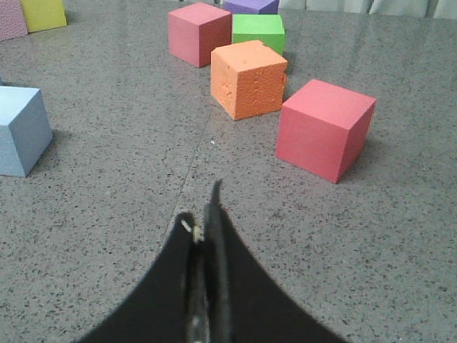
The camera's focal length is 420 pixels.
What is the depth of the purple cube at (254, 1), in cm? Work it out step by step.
Actual span ≈ 7.6 cm
Opposite edges: (225, 0), (278, 3)
Apparent span = √((278 - 225)² + (3 - 0)²) = 53 px
Distance = focal length · actual span / apparent span = 420 · 7.6 / 53 = 60.2 cm
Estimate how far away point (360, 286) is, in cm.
29.0
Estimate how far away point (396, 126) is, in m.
0.443
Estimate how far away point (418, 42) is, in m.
0.614
